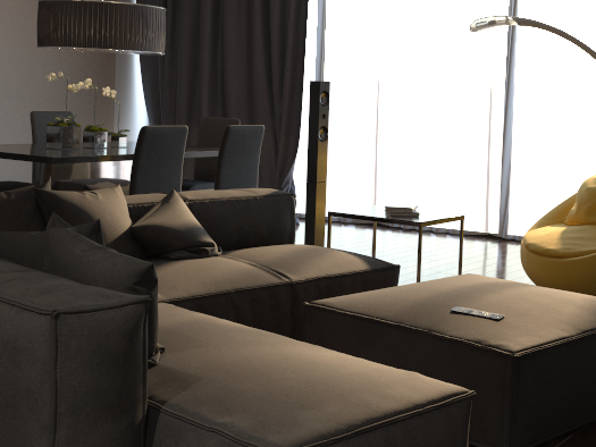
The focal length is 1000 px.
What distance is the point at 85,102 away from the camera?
31.9 feet

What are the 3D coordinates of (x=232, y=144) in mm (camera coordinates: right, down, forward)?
(-418, -516, 6666)

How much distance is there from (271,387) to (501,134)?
592 centimetres

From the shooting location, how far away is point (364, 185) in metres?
9.09

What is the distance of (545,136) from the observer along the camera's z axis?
26.5ft

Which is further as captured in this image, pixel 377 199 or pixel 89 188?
pixel 377 199

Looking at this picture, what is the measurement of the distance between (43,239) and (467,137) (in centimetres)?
563

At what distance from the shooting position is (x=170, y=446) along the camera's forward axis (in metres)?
2.72

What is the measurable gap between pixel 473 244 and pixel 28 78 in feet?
13.5

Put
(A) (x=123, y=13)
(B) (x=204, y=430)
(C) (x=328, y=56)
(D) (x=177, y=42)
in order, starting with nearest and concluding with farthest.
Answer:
(B) (x=204, y=430)
(A) (x=123, y=13)
(C) (x=328, y=56)
(D) (x=177, y=42)

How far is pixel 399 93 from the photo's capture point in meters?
8.80

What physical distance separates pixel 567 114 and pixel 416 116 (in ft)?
4.55

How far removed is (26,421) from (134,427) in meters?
0.26

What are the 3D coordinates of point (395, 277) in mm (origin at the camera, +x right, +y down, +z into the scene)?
(472, 263, 4884)

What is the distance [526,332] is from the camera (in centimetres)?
349

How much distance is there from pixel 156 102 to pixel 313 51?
1835mm

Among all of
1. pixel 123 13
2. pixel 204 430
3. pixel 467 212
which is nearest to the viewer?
pixel 204 430

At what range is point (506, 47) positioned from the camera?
8233mm

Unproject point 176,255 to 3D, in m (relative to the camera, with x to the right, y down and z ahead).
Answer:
(-0.52, 0.14, 4.57)

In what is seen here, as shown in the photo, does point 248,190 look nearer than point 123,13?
Yes

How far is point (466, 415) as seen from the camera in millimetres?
2847

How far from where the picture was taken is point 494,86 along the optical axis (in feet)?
27.2

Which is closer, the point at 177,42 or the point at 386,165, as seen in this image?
the point at 386,165
